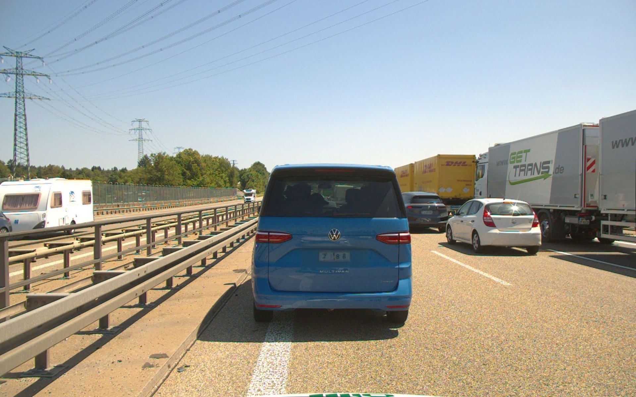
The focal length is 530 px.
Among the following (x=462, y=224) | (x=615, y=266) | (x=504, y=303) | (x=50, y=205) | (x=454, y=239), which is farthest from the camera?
(x=50, y=205)

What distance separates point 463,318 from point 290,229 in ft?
8.73

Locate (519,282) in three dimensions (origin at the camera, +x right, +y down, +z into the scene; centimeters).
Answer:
(362, 153, 987)

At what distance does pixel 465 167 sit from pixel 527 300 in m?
27.5

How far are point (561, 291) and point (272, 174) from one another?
221 inches

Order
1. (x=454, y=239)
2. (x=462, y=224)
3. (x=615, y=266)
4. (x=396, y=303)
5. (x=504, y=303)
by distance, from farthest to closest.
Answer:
(x=454, y=239) > (x=462, y=224) > (x=615, y=266) > (x=504, y=303) > (x=396, y=303)

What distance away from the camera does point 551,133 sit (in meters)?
18.1

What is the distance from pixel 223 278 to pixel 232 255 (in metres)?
3.45

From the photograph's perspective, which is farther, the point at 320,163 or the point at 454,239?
the point at 454,239

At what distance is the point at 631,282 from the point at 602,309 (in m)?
3.02

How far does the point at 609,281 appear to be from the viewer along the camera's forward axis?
32.6ft

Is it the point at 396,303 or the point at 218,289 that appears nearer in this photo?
the point at 396,303

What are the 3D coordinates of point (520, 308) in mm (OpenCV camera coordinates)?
(2748, 1501, 7463)

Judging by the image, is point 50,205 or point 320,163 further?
point 50,205

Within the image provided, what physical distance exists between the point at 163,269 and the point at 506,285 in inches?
235

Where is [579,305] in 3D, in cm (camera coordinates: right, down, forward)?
(365, 150, 764)

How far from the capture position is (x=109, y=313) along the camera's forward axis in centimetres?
462

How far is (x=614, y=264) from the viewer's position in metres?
12.4

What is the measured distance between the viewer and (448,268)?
37.9ft

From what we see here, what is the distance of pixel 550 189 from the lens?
714 inches

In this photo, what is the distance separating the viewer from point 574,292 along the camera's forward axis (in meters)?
8.77

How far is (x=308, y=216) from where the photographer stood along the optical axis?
5886 mm

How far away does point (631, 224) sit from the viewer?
1363 centimetres
